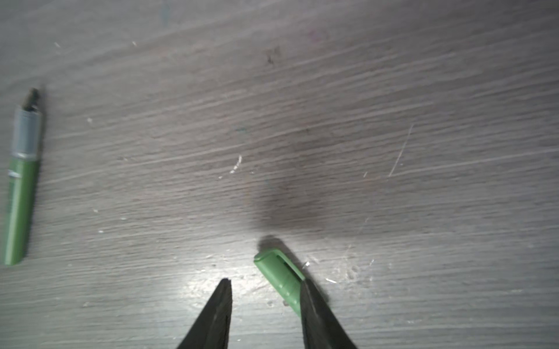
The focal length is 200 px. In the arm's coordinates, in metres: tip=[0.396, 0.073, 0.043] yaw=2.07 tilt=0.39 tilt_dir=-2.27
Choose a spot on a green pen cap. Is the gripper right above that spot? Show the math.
Green pen cap: pixel (280, 272)
Spot straight below the gripper: (276, 264)
Offset right in the image: about 0.003 m
Offset up in the image: about -0.005 m
Image right, in the arm's axes = (cos(yaw), sin(yaw)) = (cos(2.07), sin(2.07)) = (-0.479, 0.878)
Image up, in the arm's axes = (-sin(yaw), cos(yaw)) = (-0.878, -0.479)
Move = offset right * image right + offset up * image up = 0.003 * (-0.479, 0.878) + (-0.005) * (-0.878, -0.479) = (0.003, 0.005) m
New position = tip + move = (0.396, 0.073) + (0.003, 0.005) = (0.399, 0.078) m
Distance to move = sqrt(0.003^2 + 0.005^2) = 0.006 m
Lined up (within 0.02 m)? 0.006 < 0.02, so yes
